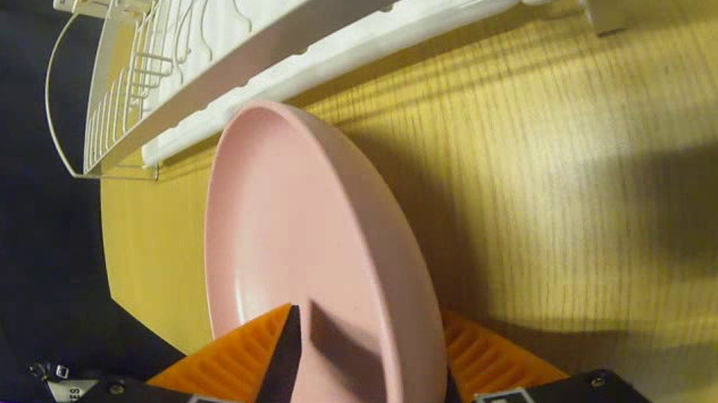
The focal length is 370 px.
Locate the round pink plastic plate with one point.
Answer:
[309,250]

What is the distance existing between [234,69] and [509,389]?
147mm

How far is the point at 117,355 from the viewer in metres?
0.901

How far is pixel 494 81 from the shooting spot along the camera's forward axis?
0.429ft

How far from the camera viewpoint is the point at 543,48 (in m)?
0.116

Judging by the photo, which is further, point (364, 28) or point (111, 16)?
point (111, 16)

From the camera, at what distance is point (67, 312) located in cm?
80.1

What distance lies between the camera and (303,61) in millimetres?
187

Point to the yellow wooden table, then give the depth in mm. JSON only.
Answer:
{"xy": [639, 193], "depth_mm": 100}

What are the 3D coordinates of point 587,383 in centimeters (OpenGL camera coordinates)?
(5.6, -5.4, -6.9)

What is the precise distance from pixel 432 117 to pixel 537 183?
55mm

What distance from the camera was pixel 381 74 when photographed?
0.167 meters

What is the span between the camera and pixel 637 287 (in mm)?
101

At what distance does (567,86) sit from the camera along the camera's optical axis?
112 millimetres

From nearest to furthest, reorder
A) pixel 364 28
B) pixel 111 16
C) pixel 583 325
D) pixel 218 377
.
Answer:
pixel 218 377 < pixel 583 325 < pixel 364 28 < pixel 111 16

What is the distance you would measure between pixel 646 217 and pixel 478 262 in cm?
6.9

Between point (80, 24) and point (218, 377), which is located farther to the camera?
point (80, 24)

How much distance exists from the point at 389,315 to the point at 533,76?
108 millimetres

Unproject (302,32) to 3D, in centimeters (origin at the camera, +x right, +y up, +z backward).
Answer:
(-1.7, 5.8, -10.0)
